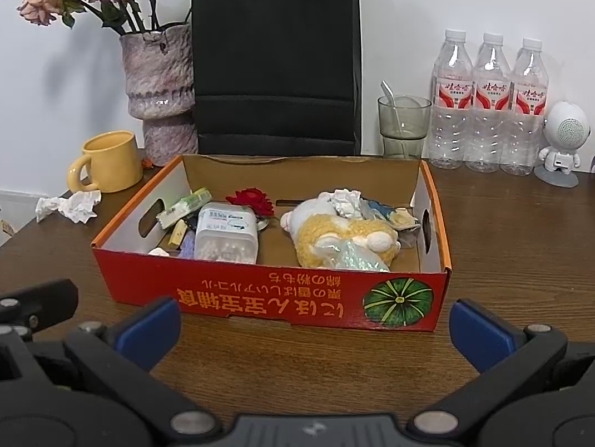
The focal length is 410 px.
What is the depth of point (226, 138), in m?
0.646
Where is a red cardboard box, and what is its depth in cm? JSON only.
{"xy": [273, 288], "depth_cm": 34.5}
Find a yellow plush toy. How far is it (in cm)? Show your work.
Location: (313, 225)
Opposite edges: (285, 230), (394, 229)
Span in the image = sqrt((394 - 285)**2 + (230 - 229)**2) = 109 px
True span ~ 11.9 cm
Distance = focal length * true span / span in the image = 410 * 11.9 / 109 = 44.8 cm
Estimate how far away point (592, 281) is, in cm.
39.5
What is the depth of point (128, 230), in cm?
42.1
